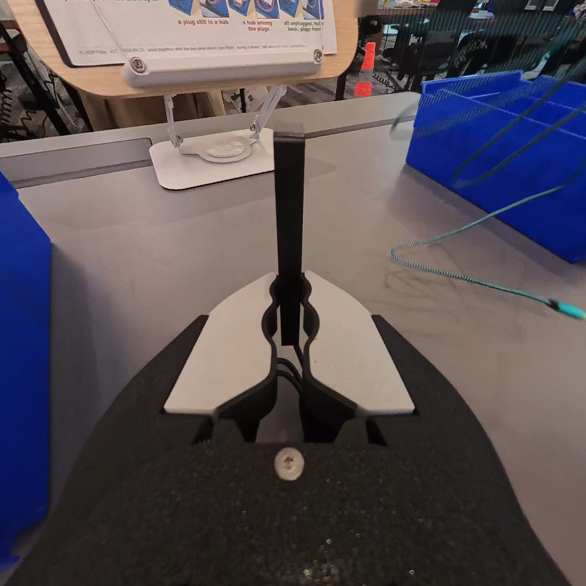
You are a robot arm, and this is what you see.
Depth-wise, pixel (506, 280) or pixel (373, 139): which comes first? -> Pixel (506, 280).
Is pixel (413, 281) nearer to the point the photo was taken from than pixel (447, 398)? -> No.
How much more distant than pixel (77, 322) is pixel (435, 153)? -> Approx. 14.6 cm.
